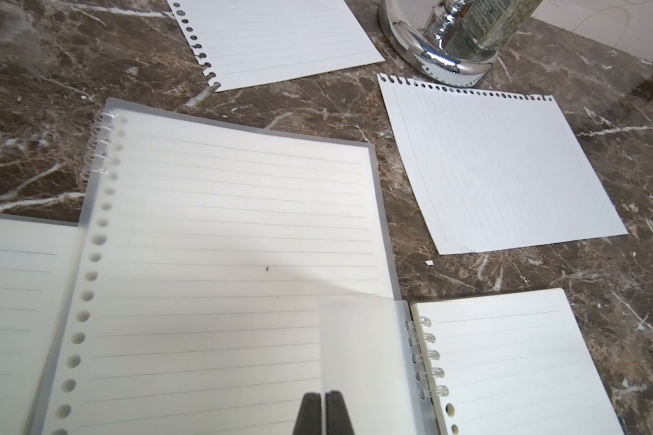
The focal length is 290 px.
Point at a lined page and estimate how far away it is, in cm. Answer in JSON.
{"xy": [262, 37], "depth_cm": 25.6}
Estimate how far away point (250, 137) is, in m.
0.208
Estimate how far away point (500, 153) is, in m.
0.290
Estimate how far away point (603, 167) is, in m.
0.335
